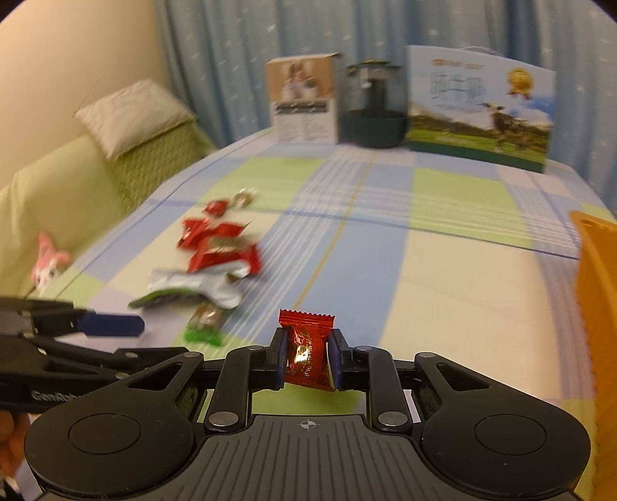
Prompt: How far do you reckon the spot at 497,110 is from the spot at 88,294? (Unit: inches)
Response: Roughly 26.0 inches

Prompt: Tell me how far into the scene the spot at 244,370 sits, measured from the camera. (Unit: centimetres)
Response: Roughly 8.0 centimetres

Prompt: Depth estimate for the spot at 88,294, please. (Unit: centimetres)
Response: Roughly 26.6 centimetres

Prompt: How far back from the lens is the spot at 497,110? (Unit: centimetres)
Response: Roughly 36.2 centimetres

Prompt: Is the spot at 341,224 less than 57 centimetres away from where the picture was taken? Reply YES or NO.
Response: YES

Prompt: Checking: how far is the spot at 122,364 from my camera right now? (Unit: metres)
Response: Roughly 0.116 metres

